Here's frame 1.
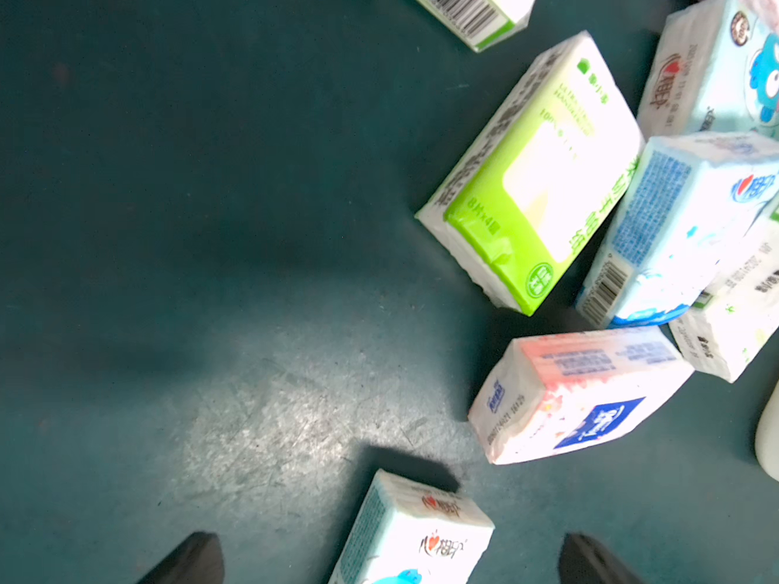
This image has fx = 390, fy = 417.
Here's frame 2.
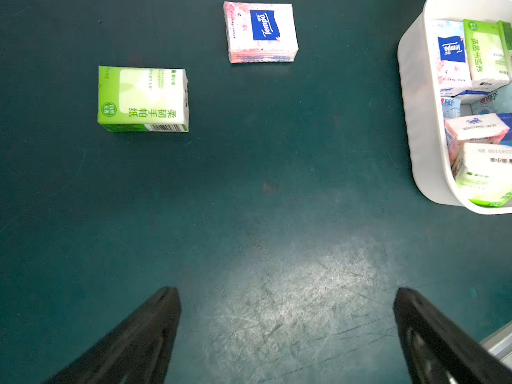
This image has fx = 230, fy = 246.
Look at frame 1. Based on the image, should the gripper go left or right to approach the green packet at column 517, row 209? right
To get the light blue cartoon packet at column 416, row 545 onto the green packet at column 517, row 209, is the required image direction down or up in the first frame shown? up
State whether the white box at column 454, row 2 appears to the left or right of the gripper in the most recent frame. right
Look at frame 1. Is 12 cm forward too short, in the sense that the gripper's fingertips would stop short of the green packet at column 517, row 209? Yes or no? No.
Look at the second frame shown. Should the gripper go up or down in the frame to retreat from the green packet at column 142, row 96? down
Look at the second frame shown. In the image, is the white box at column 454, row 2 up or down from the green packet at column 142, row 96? up
